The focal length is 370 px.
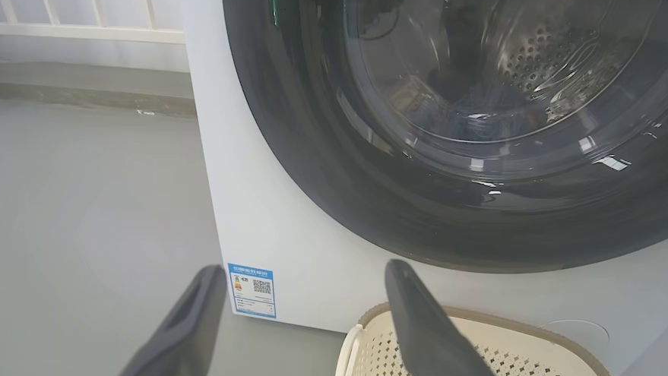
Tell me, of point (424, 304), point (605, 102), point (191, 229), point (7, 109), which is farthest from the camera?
point (7, 109)

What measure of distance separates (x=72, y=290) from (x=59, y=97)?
3.036 ft

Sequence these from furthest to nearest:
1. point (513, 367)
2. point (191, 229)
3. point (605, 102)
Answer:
1. point (191, 229)
2. point (513, 367)
3. point (605, 102)

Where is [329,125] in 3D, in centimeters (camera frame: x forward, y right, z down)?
(36.6, -0.4, -5.9)

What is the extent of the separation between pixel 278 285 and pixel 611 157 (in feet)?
1.360

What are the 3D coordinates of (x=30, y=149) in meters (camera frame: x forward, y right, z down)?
(1.060, -0.909, -0.120)

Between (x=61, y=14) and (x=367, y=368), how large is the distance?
1478 mm

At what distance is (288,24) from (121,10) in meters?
1.180

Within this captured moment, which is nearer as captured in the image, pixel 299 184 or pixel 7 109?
pixel 299 184

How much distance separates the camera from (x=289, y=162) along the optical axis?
0.380 m

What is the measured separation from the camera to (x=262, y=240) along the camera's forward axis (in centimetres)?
48.5

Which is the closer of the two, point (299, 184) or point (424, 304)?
point (424, 304)

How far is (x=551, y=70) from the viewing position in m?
0.335

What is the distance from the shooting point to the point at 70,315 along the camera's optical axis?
57.8cm

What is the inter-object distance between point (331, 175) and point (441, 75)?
13.7cm

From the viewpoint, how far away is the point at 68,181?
923 millimetres

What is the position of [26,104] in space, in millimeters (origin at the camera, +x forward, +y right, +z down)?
(1280, -1101, -304)

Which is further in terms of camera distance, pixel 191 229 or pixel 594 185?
pixel 191 229

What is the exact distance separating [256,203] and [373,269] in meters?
0.173

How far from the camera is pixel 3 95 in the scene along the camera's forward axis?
4.172 feet

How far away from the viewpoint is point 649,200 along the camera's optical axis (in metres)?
0.332

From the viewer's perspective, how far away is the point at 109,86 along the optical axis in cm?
122.4

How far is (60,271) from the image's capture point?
2.172 feet
